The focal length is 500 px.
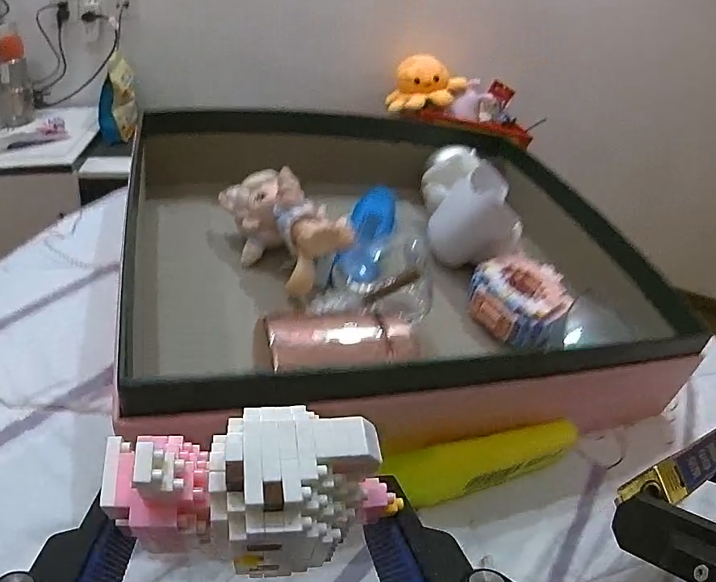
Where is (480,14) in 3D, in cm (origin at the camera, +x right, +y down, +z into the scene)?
(38.5, -78.3, 123.4)

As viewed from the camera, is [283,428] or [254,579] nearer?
[283,428]

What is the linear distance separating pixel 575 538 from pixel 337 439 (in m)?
0.151

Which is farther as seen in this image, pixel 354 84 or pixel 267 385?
pixel 354 84

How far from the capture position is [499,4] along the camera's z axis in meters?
1.220

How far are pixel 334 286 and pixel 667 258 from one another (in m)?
2.146

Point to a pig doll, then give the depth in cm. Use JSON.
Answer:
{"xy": [281, 220], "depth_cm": 23.9}

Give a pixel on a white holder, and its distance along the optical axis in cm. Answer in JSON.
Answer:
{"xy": [466, 215], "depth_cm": 27.7}

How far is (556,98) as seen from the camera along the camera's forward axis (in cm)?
141.4

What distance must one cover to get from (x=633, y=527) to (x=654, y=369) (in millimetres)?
103

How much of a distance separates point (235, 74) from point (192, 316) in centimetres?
121.4

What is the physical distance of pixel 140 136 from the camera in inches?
10.06

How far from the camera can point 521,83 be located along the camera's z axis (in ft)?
4.517

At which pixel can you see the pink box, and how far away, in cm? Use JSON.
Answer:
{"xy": [419, 406], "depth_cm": 15.7}

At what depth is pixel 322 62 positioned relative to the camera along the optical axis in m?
1.268

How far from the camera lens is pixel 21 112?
104.1cm

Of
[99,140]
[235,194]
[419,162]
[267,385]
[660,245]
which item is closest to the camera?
[267,385]

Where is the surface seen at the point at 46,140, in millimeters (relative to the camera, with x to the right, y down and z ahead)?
(-706, -387, 974)

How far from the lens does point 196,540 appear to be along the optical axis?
81 mm

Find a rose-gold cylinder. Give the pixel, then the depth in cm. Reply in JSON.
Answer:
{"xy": [338, 341], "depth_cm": 16.2}

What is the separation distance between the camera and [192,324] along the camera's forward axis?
0.215m
